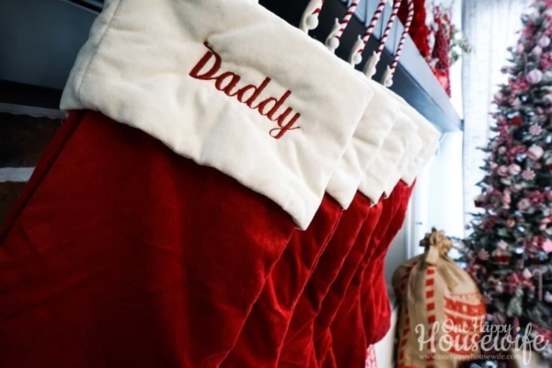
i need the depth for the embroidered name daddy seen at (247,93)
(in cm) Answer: 37.7 centimetres or so.
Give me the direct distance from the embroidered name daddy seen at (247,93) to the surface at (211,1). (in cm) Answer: My estimate is 7.4 centimetres.
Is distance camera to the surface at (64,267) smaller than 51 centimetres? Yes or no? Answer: yes
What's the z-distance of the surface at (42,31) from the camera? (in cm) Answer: 40.6 centimetres from the camera.
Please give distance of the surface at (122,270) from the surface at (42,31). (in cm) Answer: Looks like 21.4 centimetres.
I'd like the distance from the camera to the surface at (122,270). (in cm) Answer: I'd say 37.2 centimetres.
